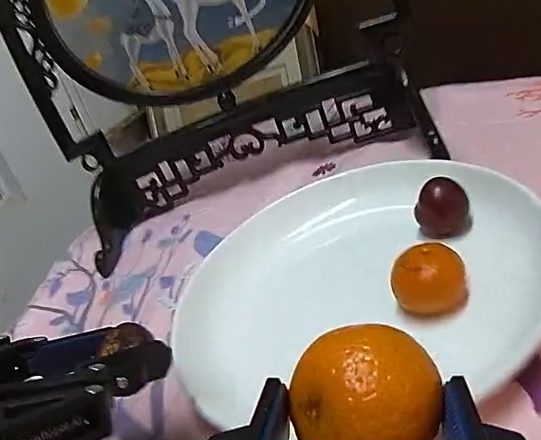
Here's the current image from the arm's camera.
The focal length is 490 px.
Given the surface at (520, 247) and the surface at (225, 135), return the one farther from the camera. -> The farther one is the surface at (225, 135).
Given the surface at (333, 356) and the surface at (399, 115), return the one farther from the camera. -> The farther one is the surface at (399, 115).
Given the surface at (317, 162) and the surface at (341, 38), return the one farther from the camera. -> The farther one is the surface at (341, 38).
